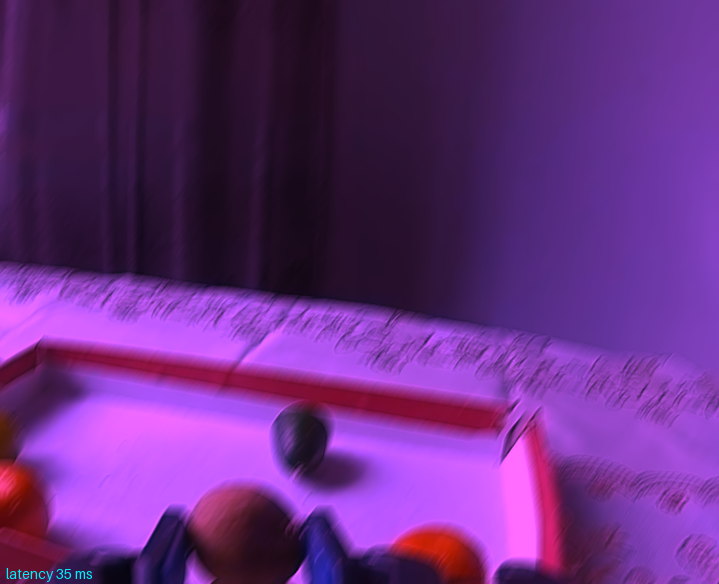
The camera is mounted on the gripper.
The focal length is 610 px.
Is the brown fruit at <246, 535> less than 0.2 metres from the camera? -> yes
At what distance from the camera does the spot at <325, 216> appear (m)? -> 1.35 metres
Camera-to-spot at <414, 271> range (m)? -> 1.26 metres
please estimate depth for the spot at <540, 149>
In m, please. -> 1.08 metres
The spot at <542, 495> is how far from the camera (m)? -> 0.29 metres
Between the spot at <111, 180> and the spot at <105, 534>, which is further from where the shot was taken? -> the spot at <111, 180>
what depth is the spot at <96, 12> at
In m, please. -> 0.81 metres
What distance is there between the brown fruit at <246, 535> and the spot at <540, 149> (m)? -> 1.07 metres
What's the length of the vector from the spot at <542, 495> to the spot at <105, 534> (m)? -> 0.21 metres
